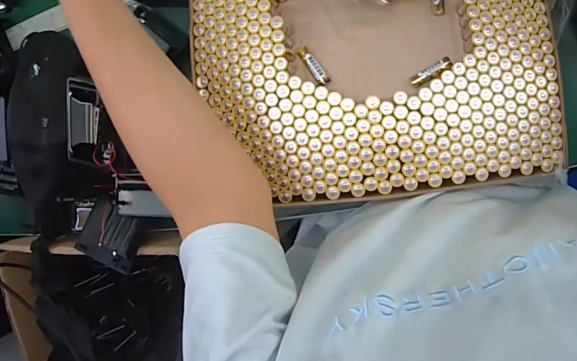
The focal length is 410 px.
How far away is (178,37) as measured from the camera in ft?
1.508

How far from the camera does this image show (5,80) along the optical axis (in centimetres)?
52.1

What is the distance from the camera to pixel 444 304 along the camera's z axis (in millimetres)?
245

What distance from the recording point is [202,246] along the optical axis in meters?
0.300

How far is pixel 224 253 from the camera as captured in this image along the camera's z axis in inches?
11.32

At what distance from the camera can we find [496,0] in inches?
13.57
